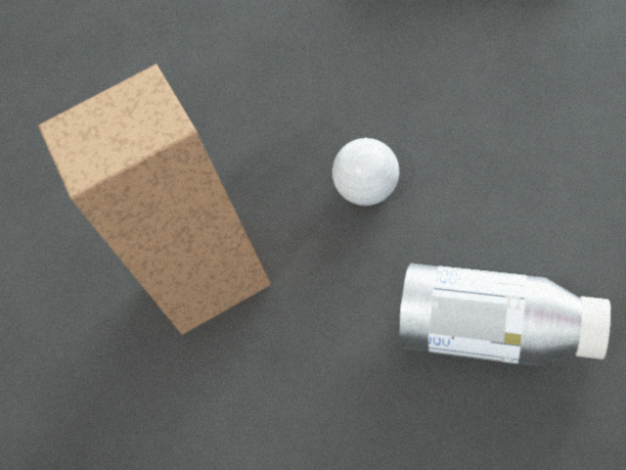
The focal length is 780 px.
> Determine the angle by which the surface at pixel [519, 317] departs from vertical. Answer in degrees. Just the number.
69
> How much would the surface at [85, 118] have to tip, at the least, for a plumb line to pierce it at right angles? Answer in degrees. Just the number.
0
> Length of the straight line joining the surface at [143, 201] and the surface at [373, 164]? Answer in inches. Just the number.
5.9
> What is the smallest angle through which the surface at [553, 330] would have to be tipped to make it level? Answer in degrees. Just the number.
41
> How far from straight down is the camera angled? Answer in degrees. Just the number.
31
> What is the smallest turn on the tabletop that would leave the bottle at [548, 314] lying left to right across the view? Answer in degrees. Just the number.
12
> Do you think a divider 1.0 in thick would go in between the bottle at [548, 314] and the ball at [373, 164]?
yes
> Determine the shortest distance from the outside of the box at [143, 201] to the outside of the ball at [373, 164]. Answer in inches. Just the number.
2.5
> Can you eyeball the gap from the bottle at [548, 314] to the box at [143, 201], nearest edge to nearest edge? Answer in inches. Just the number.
3.3
